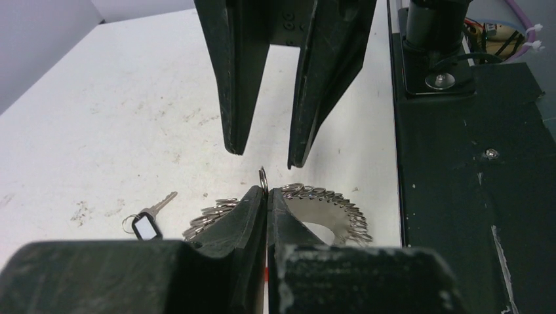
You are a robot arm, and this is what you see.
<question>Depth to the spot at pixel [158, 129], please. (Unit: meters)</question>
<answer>The spot at pixel [158, 129] sits about 0.398 meters away.</answer>
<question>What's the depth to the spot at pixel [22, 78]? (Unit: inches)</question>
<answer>I'd say 23.8 inches.</answer>
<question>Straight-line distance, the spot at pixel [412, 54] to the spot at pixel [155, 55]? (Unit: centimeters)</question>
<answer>I get 45.3 centimeters.</answer>
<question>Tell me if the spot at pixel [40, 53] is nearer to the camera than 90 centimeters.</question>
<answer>yes</answer>
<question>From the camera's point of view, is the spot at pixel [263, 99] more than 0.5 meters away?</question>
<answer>no</answer>
